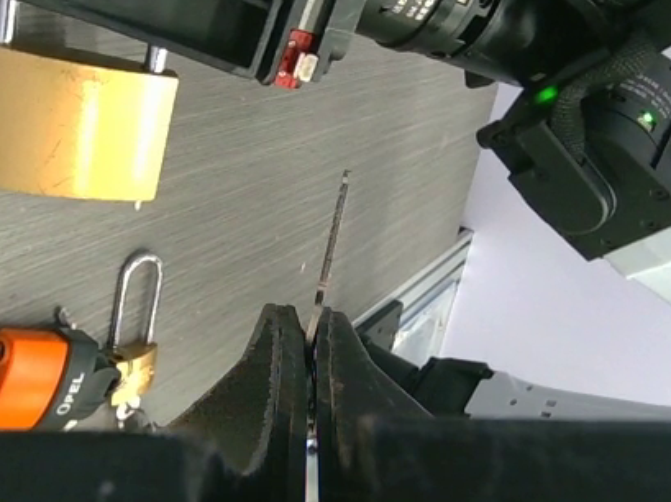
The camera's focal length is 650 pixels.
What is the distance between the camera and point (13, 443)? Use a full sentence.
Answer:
The distance between the camera and point (13, 443) comes out to 1.3 in.
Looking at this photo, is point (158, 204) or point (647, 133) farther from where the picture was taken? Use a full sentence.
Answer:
Between point (647, 133) and point (158, 204), the one that lies farther from the camera is point (158, 204).
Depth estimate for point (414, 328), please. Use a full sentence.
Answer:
Point (414, 328) appears at a camera distance of 29.7 in.
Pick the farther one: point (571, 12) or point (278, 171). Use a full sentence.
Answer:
Comparing point (571, 12) with point (278, 171), the object at greater depth is point (278, 171).
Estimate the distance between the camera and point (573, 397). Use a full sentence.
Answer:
Point (573, 397) lies at roughly 19.6 in from the camera.
